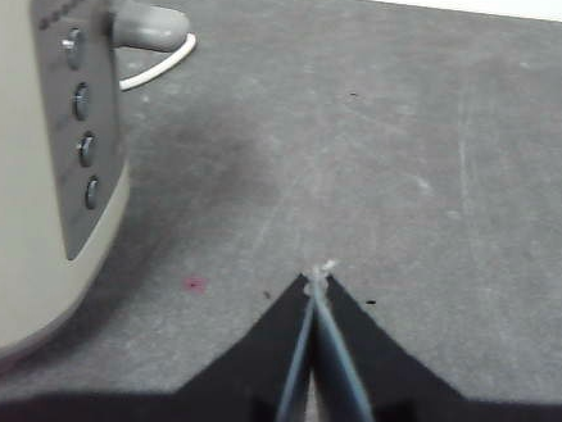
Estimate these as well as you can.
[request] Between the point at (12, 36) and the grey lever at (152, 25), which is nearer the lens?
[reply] The point at (12, 36)
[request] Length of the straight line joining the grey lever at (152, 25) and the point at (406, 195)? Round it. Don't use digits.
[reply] Twenty centimetres
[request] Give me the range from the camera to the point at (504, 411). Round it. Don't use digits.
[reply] Six centimetres
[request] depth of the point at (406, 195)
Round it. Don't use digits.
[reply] Thirty-seven centimetres
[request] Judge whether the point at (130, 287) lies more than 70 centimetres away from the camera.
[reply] No
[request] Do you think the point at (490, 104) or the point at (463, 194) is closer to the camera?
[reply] The point at (463, 194)
